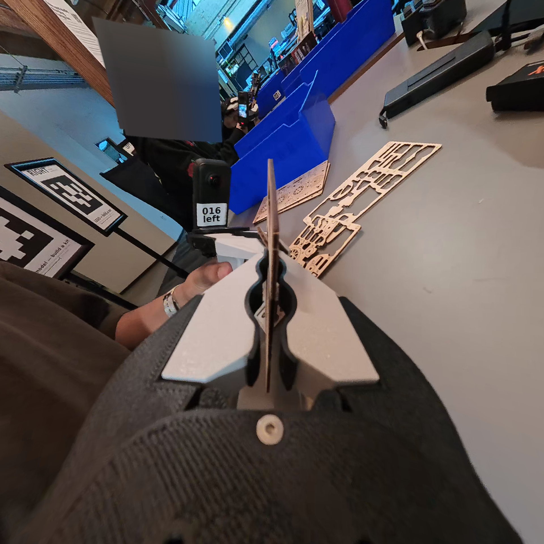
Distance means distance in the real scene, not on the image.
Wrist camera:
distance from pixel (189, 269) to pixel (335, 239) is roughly 294 centimetres
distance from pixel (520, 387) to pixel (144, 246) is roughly 114 centimetres
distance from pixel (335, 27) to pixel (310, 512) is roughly 110 centimetres
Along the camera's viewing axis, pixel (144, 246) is 101 centimetres out.
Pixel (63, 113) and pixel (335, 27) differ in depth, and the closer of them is pixel (335, 27).
